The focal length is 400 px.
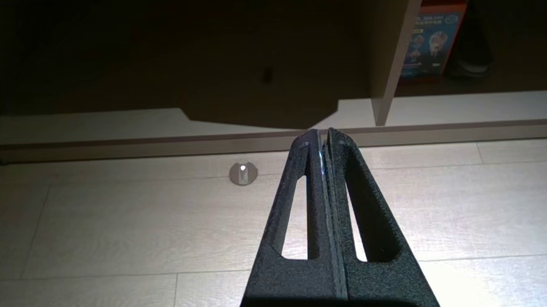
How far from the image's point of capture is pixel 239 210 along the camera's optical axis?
31.66 inches

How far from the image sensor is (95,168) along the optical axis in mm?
877

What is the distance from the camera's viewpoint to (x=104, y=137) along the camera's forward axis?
2.704 ft

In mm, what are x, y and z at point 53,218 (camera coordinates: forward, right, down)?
(821, -447, 133)

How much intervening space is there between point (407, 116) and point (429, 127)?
5.1 centimetres

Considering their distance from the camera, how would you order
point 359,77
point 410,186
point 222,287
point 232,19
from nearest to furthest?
point 222,287 → point 410,186 → point 359,77 → point 232,19

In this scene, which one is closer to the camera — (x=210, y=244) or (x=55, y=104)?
(x=210, y=244)

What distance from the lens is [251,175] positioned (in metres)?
0.84

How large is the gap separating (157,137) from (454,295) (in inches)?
25.01

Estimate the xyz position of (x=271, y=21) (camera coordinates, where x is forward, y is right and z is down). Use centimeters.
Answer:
(98.0, -0.6, -32.3)

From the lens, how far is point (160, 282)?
0.74 metres

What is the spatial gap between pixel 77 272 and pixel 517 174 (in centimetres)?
89.5

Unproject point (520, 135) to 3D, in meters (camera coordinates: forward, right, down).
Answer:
(0.831, 0.525, -0.039)

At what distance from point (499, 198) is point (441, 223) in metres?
0.14

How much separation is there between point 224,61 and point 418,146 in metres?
0.47

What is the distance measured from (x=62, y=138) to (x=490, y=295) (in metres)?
0.87

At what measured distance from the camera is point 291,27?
963 millimetres

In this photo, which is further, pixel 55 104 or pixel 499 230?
pixel 55 104

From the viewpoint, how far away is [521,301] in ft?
2.23

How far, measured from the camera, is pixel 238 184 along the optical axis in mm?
835

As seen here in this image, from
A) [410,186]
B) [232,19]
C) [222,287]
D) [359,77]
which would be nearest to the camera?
[222,287]

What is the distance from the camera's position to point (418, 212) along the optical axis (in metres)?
0.78

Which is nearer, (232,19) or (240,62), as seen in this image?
(240,62)
